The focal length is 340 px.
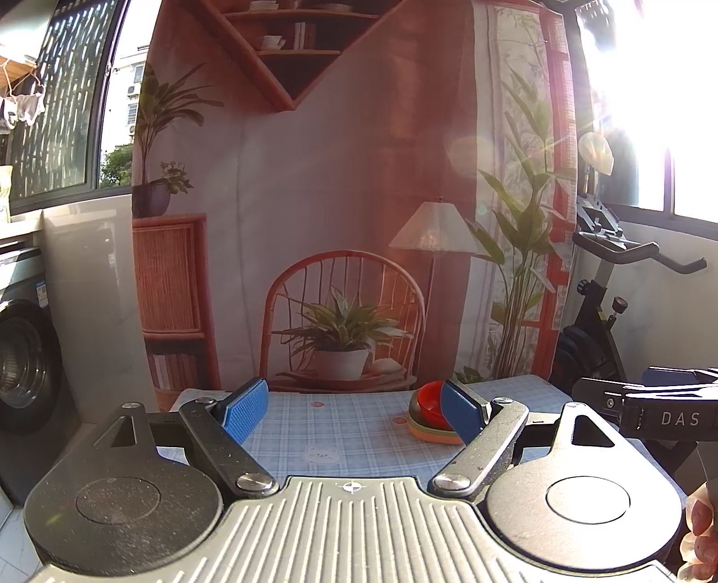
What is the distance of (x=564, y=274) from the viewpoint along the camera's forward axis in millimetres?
913

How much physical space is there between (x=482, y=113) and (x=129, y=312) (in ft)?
4.43

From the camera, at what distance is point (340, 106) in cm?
69.1

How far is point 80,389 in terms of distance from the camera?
112.9 centimetres

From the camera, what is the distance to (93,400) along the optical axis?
1.16 metres

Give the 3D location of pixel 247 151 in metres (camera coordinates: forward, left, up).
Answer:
(0.690, 0.239, 0.346)

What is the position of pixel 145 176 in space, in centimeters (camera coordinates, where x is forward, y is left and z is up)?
(65.8, 49.8, 30.3)

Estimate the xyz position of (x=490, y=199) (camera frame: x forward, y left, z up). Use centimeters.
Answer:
(80.9, -36.7, 27.2)

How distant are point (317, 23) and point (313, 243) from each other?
57.6 centimetres

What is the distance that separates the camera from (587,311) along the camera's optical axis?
948mm

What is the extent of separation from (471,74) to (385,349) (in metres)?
0.79

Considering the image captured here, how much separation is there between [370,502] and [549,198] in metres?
1.03

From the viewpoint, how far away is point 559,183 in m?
0.82

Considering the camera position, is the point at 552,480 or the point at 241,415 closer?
the point at 552,480

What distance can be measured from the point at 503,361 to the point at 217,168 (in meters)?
0.96

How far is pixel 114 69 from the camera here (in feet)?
3.02

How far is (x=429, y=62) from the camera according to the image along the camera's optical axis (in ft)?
2.23

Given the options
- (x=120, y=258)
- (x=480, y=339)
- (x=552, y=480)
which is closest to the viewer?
(x=552, y=480)

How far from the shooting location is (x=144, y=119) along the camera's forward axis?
61.8 centimetres

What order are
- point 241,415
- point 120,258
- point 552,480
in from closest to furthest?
point 552,480 → point 241,415 → point 120,258

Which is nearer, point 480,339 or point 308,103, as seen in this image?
point 308,103

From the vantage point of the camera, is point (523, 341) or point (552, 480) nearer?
point (552, 480)

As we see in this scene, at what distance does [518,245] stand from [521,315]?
0.21 metres
